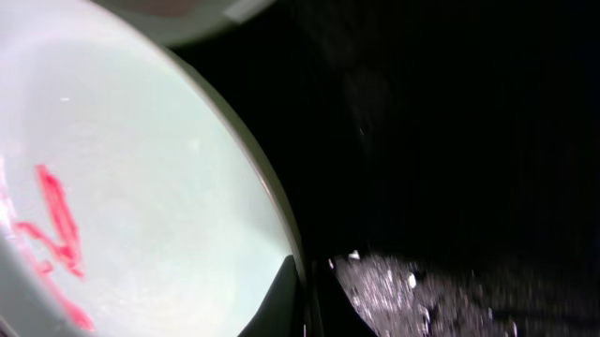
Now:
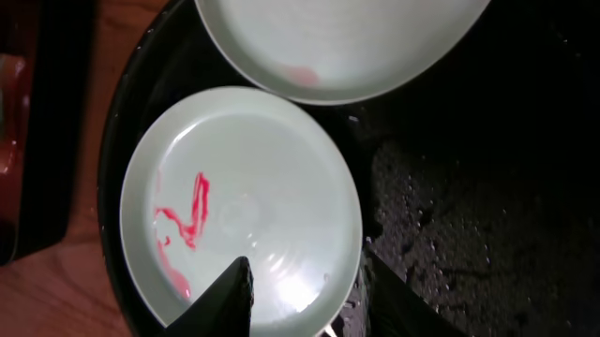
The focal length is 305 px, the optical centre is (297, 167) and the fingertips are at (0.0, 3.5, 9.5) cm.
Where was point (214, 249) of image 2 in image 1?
[104, 277]
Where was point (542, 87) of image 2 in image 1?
out of view
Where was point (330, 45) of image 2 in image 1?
out of view
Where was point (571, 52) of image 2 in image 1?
out of view
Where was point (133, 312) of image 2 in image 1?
out of view
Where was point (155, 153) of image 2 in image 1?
out of view
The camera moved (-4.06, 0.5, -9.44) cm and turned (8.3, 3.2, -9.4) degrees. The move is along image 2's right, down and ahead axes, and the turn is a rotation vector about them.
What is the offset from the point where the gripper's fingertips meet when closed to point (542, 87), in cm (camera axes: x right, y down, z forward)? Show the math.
Same point in image 1: out of view, so can't triangulate
Depth ~ 16.3 cm
Right of the camera ~ 13.3 cm
Down from the camera ~ -4.3 cm
Offset = (right, down, depth) - fingertips = (13.3, -4.3, 16.3) - (0.0, 3.5, 9.5) = (13.3, -7.8, 6.8) cm
Is that point where the fingertips would close? no
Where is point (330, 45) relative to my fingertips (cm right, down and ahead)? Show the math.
Same point in image 1: out of view, so can't triangulate
Depth ~ 19.1 cm
Right of the camera = (x - centre x) * depth / focal length = (330 - 297) * 19.1 / 305 = 2.1 cm
Down from the camera = (y - centre y) * depth / focal length = (45 - 167) * 19.1 / 305 = -7.6 cm
Offset = (right, down, depth) - fingertips = (2.1, -7.6, 19.1) - (0.0, 3.5, 9.5) = (2.1, -11.1, 9.6) cm
Is that point where the fingertips would close? no
